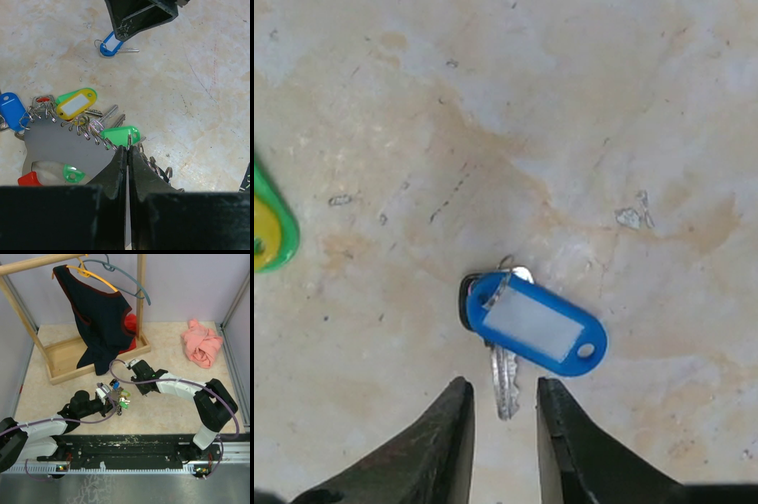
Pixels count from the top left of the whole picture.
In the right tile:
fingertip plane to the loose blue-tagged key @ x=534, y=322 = 3.2 cm
